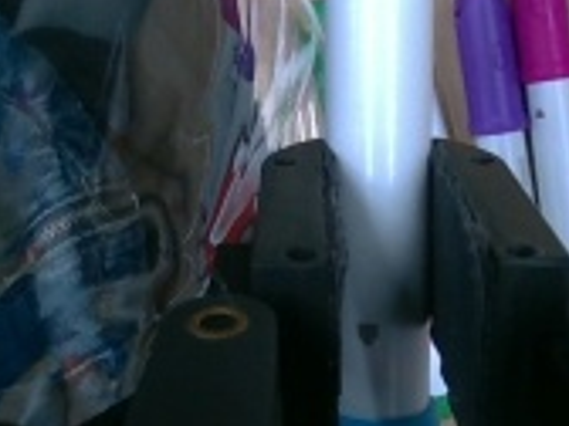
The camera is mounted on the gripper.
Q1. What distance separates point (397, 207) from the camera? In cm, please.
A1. 10.8 centimetres.

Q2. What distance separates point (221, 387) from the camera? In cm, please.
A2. 6.7 centimetres.

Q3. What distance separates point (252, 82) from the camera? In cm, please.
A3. 23.8 centimetres.

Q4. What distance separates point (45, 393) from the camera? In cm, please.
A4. 27.4 centimetres.

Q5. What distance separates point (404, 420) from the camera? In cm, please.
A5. 11.1 centimetres.

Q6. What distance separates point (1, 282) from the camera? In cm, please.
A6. 27.3 centimetres.

